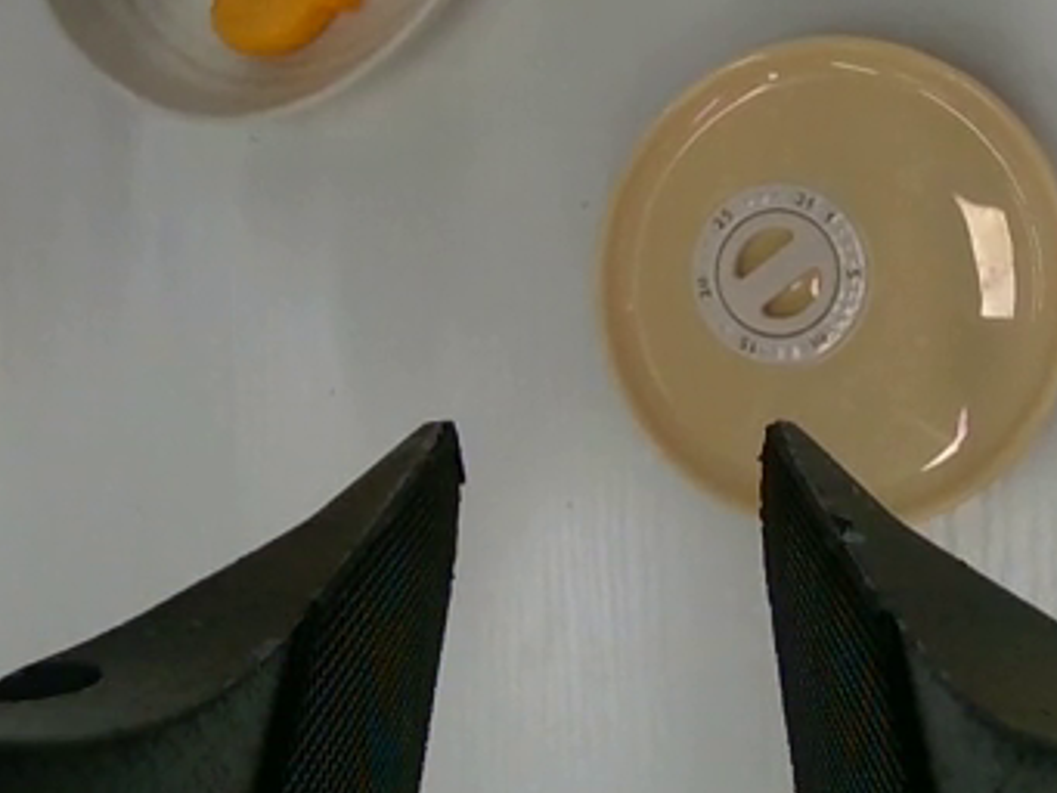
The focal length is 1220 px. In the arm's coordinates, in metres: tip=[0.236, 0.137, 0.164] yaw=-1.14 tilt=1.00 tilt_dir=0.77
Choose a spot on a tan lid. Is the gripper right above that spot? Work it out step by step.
Tan lid: at (841, 258)
Spot straight below the gripper: (895, 390)
Offset right in the picture ≈ -0.012 m
Offset up in the picture ≈ 0.030 m
Picture right, in the arm's axes = (cos(yaw), sin(yaw)) = (cos(-1.14), sin(-1.14)) = (0.418, -0.909)
Picture up, in the arm's axes = (-sin(yaw), cos(yaw)) = (0.909, 0.418)
Move = offset right · picture right + offset up · picture up = -0.012 · (0.418, -0.909) + 0.030 · (0.909, 0.418) = (0.022, 0.023) m
Target = tip + move = (0.236, 0.137) + (0.022, 0.023) = (0.258, 0.160) m
Length of the move = √(0.022² + 0.023²) = 0.032 m
Lined up (within 0.02 m)? 0.032 ≥ 0.02, so no
